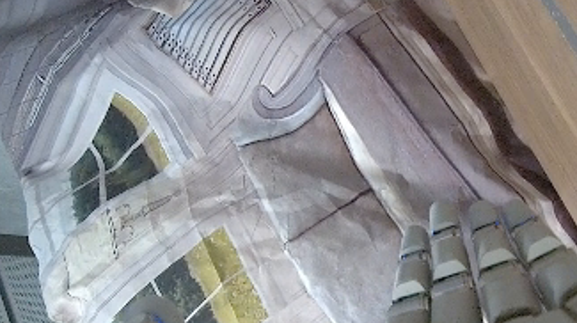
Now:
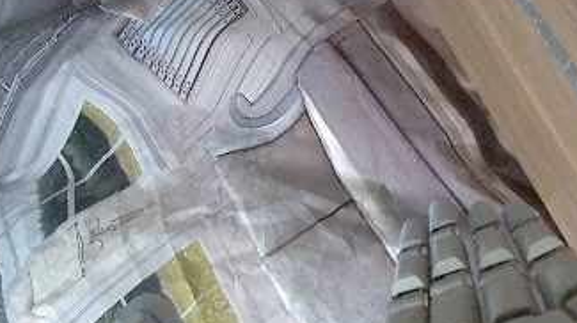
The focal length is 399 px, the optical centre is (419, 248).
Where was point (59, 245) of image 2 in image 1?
[92, 230]
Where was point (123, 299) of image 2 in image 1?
[153, 281]
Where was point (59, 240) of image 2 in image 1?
[92, 225]
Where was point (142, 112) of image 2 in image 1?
[169, 103]
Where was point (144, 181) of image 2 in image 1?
[171, 170]
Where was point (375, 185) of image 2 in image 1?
[393, 174]
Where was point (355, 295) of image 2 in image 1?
[373, 280]
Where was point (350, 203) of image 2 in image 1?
[369, 191]
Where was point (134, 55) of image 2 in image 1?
[162, 49]
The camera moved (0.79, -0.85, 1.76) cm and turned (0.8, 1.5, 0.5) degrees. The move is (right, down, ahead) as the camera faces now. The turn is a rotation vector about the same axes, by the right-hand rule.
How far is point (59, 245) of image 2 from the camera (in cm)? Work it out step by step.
Match in image 1: (92, 230)
Lens distortion: small
Corrected for the turn = (92, 230) rotated by (-0.8, -1.5, -0.5) degrees = (74, 238)
Shift in x = 74 - 59 = 15 px
Pixels from centre = 74 - 419 = -345 px
Depth = (focal length * move right - pixels from centre * move ahead) / shift = (399 * 0.79 - (-345) * 1.76) / 15 = (315.21 - (-607.2)) / 15 = 922.41 / 15 = 61.5 cm
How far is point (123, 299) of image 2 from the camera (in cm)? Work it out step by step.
Match in image 1: (153, 281)
Lens distortion: small
Corrected for the turn = (153, 281) rotated by (-0.8, -1.5, -0.5) degrees = (138, 290)
Shift in x = 138 - 123 = 15 px
Pixels from centre = 138 - 419 = -281 px
Depth = (focal length * move right - pixels from centre * move ahead) / shift = (399 * 0.79 - (-281) * 1.76) / 15 = (315.21 - (-494.56)) / 15 = 809.77 / 15 = 54.0 cm
